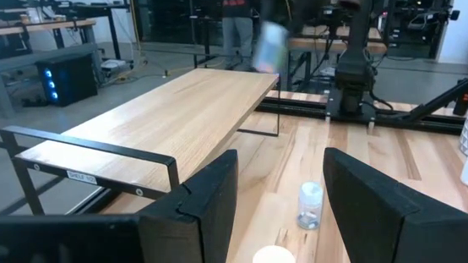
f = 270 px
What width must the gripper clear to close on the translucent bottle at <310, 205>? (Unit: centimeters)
~3.2 cm
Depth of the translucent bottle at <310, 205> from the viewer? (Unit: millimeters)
~369 mm
